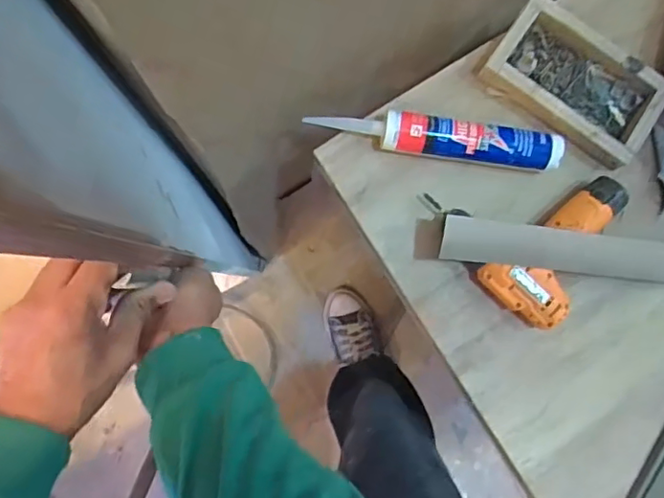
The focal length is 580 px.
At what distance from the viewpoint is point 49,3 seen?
0.39m

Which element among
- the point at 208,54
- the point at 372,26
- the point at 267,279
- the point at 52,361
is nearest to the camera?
the point at 52,361

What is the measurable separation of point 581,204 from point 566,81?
161 millimetres

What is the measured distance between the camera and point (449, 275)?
28.89 inches

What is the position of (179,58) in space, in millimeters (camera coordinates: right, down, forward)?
(-135, -168, 516)

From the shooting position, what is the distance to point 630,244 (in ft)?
2.40

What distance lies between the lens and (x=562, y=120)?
0.71m

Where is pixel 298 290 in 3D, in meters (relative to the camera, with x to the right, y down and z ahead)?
(-0.072, 0.091, 1.275)

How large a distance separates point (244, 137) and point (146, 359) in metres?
0.35

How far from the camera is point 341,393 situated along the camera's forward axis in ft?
3.63

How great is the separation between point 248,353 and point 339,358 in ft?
0.66

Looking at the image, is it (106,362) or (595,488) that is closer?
(106,362)

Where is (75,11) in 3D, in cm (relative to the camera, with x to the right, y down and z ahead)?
(-18.1, -16.8, 41.2)

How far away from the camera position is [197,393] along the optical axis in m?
0.40

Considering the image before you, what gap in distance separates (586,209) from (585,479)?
0.34 m

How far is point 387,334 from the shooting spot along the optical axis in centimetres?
130.2

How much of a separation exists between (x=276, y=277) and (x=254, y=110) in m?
0.66

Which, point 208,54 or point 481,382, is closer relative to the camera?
point 208,54

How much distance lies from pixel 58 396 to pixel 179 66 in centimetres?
29.9

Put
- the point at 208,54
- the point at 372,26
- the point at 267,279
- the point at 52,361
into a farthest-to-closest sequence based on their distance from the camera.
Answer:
the point at 267,279
the point at 372,26
the point at 208,54
the point at 52,361

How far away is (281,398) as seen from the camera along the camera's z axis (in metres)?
1.25

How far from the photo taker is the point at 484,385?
74.1 centimetres

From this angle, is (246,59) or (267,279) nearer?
(246,59)
